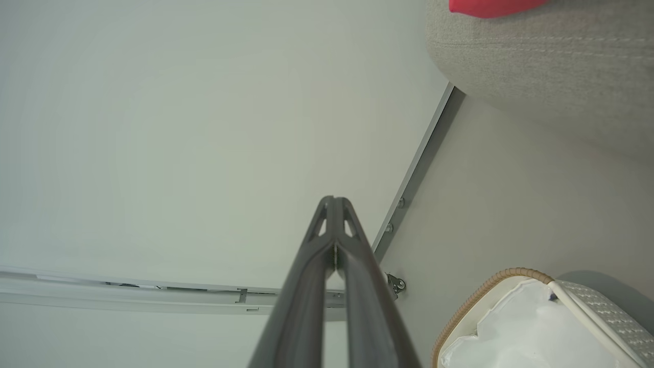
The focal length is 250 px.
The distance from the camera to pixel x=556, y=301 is 33.9 centimetres.
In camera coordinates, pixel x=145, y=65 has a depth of 49.4 centimetres.
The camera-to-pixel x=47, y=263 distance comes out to 66.5 centimetres.
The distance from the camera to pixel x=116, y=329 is 62.1 centimetres.
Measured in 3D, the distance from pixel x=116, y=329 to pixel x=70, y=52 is 65.4 centimetres.
